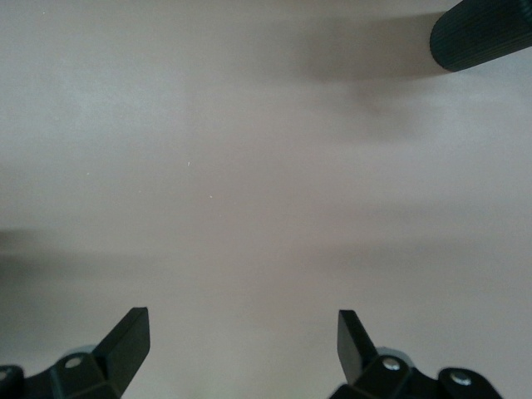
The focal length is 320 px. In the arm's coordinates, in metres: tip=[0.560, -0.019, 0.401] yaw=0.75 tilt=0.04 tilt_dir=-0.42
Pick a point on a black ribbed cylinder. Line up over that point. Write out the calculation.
Black ribbed cylinder: at (479, 31)
Spot straight below the gripper: (255, 199)
Error right in the picture ≈ 0.281 m
Error up in the picture ≈ 0.225 m
Picture right, in the arm's axes = (cos(yaw), sin(yaw)) = (cos(0.75), sin(0.75)) = (0.732, 0.682)
Picture up, in the arm's axes = (-sin(yaw), cos(yaw)) = (-0.682, 0.732)
Move = error right × picture right + error up × picture up = 0.281 × (0.732, 0.682) + 0.225 × (-0.682, 0.732) = (0.052, 0.356) m
Goal = tip + move = (0.560, -0.019) + (0.052, 0.356) = (0.612, 0.337) m
Length of the move = √(0.052² + 0.356²) = 0.360 m
Lined up already (within 0.02 m)? 0.360 ≥ 0.02, so no
